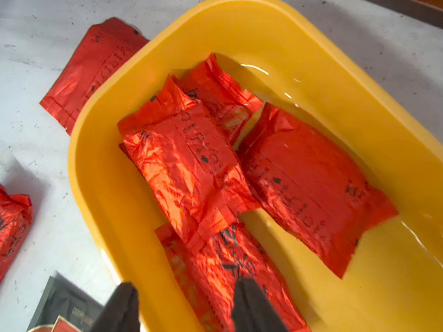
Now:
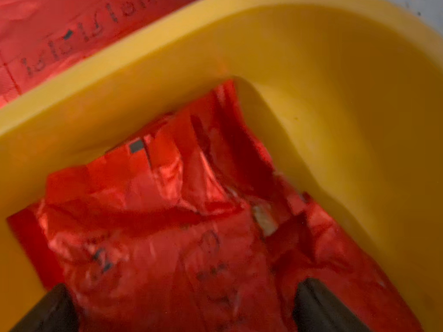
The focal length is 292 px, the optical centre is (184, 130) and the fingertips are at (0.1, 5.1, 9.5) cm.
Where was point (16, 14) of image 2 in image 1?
[69, 91]
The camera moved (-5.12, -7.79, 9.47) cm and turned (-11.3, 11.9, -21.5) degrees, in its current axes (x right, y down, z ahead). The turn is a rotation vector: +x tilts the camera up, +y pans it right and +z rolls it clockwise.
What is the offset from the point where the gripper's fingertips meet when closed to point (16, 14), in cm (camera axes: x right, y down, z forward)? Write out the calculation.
Match in image 1: (69, 91)
Lens distortion: small
Corrected for the turn = (69, 91) rotated by (11.3, -11.9, 21.5) degrees = (21, -37)
Disparity in y = -37 - 14 = -51 px
Pixels from centre = -37 - 130 = -167 px
Depth = (focal length * move down - pixels from centre * move ahead) / disparity = (292 * (-7.79) - (-167) * 9.47) / (-51) = (-2274.68 - (-1581.49)) / (-51) = -693.19 / (-51) = 13.6 cm
Right of the camera ≈ -7.9 cm
Down from the camera ≈ -5.0 cm
Offset = (right, down, depth) - fingertips = (-7.9, -5.0, 13.6) - (0.1, 5.1, 9.5) = (-8.0, -10.1, 4.1) cm
Is that point where the fingertips would close? no
